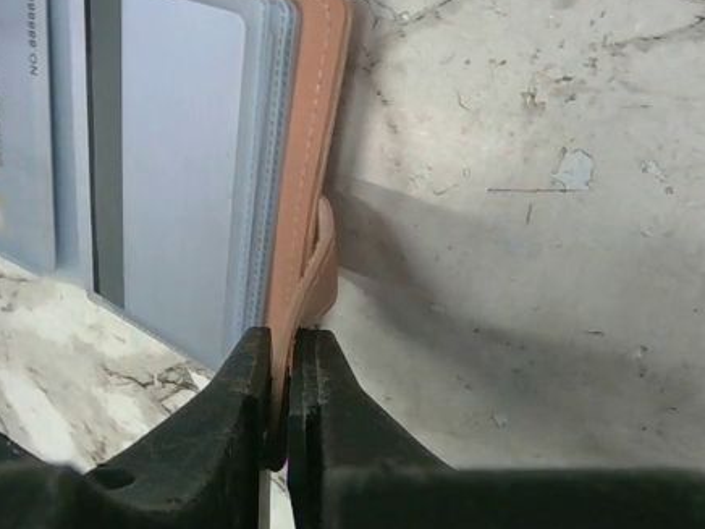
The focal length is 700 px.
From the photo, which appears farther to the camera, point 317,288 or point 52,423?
point 52,423

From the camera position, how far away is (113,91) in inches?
6.47

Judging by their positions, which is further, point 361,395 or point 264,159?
point 264,159

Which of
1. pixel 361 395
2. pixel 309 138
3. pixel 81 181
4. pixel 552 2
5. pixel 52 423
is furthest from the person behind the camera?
pixel 52 423

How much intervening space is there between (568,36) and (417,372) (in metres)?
0.080

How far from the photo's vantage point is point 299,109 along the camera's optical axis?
143 millimetres

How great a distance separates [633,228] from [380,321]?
0.060 m

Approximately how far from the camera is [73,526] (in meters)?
0.033

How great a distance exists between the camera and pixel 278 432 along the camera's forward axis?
122 millimetres

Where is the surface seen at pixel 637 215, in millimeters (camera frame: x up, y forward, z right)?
(9, 128, 51)

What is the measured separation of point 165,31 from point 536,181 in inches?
3.36

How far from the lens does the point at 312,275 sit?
14.4cm

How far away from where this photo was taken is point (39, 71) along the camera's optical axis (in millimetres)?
174

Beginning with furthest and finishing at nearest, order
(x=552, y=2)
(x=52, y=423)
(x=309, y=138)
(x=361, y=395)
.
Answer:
1. (x=52, y=423)
2. (x=309, y=138)
3. (x=552, y=2)
4. (x=361, y=395)

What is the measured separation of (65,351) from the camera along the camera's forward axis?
0.233 metres

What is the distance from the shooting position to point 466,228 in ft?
0.478

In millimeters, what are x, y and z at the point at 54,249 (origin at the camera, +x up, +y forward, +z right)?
(4, 196, -85)

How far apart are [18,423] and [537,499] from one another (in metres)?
0.275

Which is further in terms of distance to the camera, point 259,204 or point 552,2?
point 259,204

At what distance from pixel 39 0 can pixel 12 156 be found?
4.6 cm

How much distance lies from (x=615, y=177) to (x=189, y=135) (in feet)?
0.297

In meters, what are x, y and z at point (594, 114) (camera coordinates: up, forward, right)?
(0.027, 0.126, 0.043)

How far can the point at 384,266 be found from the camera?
0.520 ft
